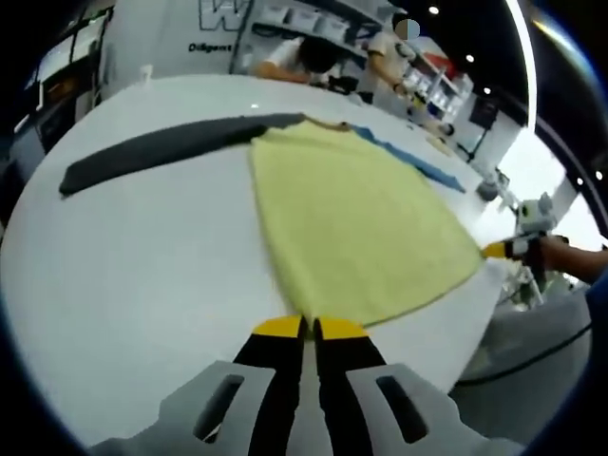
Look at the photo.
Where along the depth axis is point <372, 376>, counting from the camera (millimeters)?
56 millimeters.

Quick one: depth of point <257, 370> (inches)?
Depth: 2.4 inches.

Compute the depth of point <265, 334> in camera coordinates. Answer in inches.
Estimated at 3.6 inches.

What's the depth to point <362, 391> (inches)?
About 1.9 inches from the camera.

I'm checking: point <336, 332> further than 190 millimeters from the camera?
No.

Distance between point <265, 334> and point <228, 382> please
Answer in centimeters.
Around 3.8 centimeters, point to point.

